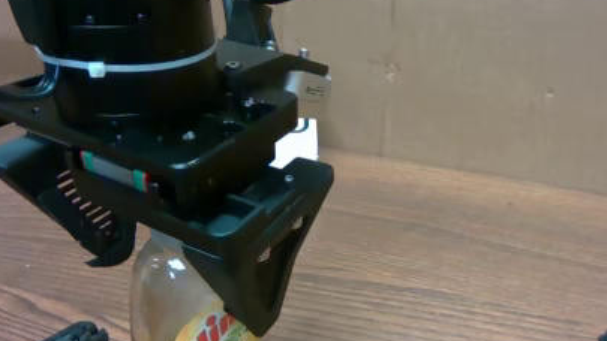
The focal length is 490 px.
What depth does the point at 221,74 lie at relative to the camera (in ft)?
0.640

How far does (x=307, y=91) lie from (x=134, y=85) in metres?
0.107

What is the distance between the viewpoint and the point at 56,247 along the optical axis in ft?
1.513

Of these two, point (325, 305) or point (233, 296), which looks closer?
point (233, 296)

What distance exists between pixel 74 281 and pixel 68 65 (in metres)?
0.306

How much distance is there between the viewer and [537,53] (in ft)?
1.721

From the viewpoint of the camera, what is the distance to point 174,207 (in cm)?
15.8

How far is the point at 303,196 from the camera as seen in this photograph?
17.7 centimetres

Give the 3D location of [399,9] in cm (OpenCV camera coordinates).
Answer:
(11.5, -19.2, 57.1)

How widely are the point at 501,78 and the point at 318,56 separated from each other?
232 mm

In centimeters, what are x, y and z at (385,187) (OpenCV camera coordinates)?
(9.9, 2.0, 56.8)

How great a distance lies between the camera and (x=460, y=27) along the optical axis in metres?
0.550

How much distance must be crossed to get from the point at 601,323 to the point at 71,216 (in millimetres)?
372

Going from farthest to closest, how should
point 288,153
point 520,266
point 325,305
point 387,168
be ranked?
point 387,168 → point 288,153 → point 520,266 → point 325,305

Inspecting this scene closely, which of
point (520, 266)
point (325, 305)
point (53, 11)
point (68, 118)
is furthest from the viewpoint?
point (520, 266)

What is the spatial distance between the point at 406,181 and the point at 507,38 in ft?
0.667

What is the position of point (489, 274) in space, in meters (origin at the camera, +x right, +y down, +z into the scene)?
(0.165, 0.093, 0.414)

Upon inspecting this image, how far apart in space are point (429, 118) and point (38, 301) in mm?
451

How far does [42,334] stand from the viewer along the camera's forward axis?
36.4 cm

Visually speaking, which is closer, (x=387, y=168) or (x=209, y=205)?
(x=209, y=205)

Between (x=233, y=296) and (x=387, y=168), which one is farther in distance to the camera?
(x=387, y=168)

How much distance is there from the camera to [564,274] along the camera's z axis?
412mm

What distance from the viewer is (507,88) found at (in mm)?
553
